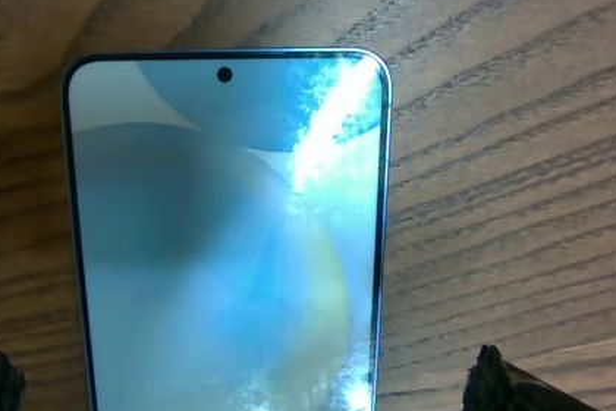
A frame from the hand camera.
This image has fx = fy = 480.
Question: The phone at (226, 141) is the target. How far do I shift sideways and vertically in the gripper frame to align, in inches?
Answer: 0.2 in to the left, then 1.5 in up

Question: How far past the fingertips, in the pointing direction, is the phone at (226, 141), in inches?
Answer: about 1.3 in

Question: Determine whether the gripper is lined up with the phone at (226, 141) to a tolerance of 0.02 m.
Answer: no

